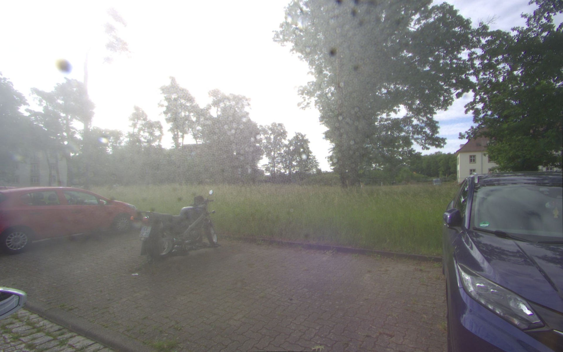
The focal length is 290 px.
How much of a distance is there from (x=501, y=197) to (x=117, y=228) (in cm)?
925

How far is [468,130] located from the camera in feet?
141

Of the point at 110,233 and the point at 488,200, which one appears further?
the point at 110,233

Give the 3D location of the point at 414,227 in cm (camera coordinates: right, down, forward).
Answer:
(294, 99, 640)

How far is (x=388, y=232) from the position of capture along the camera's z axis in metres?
6.40

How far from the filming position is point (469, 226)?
8.66ft

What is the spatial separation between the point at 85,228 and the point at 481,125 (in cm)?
5361

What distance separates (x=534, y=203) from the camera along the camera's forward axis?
4.29 metres

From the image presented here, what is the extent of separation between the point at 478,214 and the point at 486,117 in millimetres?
47560

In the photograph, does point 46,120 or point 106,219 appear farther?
point 46,120

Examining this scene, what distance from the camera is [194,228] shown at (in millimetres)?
6227

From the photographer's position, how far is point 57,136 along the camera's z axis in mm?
71363

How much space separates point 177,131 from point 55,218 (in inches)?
1885

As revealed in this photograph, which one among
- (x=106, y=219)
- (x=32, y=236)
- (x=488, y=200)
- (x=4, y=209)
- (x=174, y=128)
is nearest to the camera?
(x=488, y=200)

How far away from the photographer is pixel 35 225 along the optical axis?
6922 millimetres

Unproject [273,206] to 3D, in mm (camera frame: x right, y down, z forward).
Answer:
(-228, 694, 8130)

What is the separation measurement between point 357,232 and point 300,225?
1484 mm

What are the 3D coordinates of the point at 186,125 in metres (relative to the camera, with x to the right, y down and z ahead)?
(-18.08, -10.15, 54.34)

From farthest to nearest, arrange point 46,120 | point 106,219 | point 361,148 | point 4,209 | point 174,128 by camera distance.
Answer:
point 46,120
point 174,128
point 361,148
point 106,219
point 4,209

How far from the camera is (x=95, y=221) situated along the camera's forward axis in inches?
320

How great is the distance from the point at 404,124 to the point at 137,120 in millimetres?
71887

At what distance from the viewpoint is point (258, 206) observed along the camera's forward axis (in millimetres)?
8088
